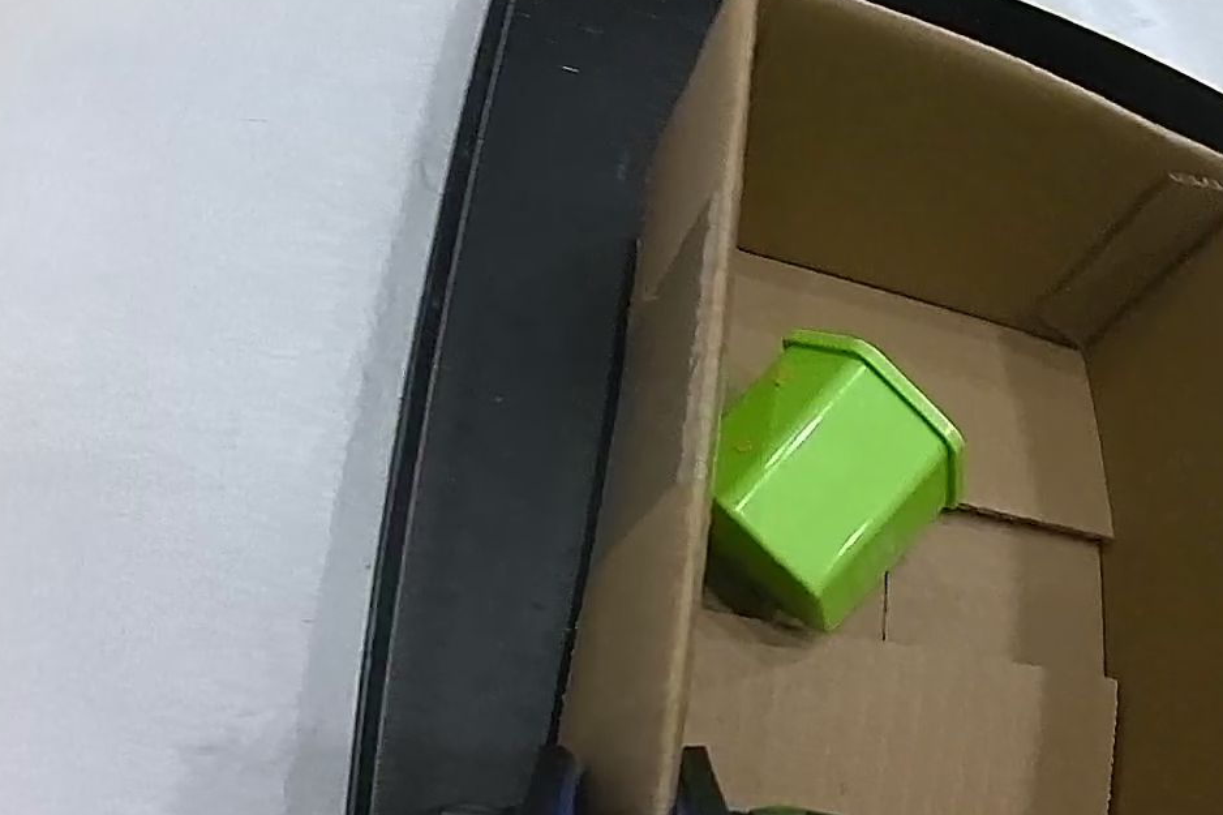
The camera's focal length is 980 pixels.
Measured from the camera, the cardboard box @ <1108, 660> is 26.0 centimetres away.
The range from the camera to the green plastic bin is 20.7 centimetres.
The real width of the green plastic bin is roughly 5.9 centimetres.
